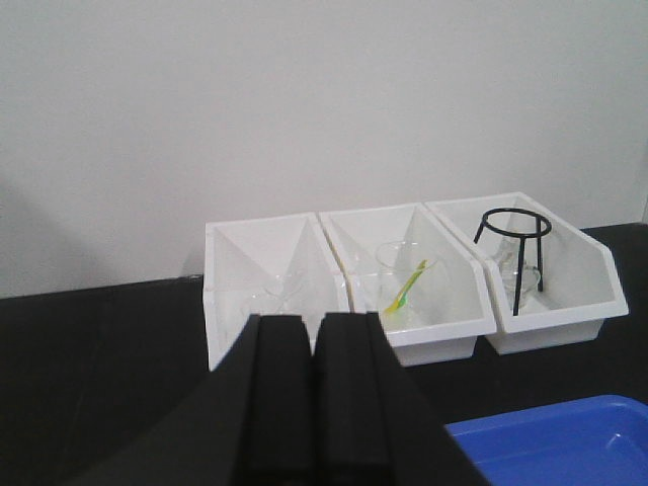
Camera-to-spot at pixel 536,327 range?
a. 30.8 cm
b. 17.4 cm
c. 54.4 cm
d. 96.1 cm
c.
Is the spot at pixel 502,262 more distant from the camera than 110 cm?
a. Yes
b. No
b.
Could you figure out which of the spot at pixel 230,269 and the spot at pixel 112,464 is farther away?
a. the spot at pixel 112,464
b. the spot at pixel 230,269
b.
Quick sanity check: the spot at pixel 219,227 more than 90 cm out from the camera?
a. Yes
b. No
b.
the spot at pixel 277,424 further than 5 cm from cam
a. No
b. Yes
b.
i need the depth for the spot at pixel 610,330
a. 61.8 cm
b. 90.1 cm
a.
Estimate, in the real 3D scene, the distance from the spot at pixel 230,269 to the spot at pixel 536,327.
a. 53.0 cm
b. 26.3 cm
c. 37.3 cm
c.
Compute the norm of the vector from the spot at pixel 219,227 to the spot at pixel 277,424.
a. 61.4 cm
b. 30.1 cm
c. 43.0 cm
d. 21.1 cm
a.
